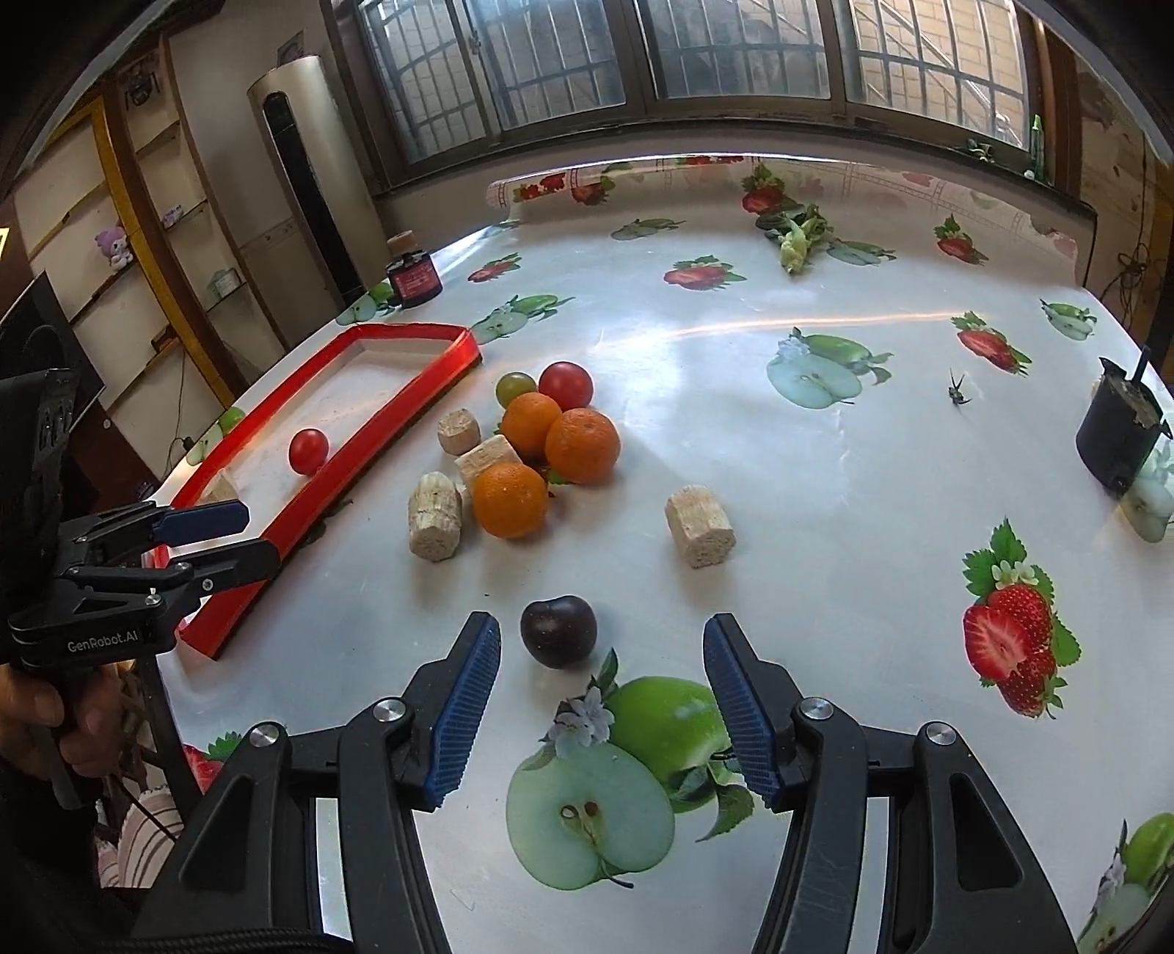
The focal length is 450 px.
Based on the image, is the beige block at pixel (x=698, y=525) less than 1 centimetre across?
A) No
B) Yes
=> A
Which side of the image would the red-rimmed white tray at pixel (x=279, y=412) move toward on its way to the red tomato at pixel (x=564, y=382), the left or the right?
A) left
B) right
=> B
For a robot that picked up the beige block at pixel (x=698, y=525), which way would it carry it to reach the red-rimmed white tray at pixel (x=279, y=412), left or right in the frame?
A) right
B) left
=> B
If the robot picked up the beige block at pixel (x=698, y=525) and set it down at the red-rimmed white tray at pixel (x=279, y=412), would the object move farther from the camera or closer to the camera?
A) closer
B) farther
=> B
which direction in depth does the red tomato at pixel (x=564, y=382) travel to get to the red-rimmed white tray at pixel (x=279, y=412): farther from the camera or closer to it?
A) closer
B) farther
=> B
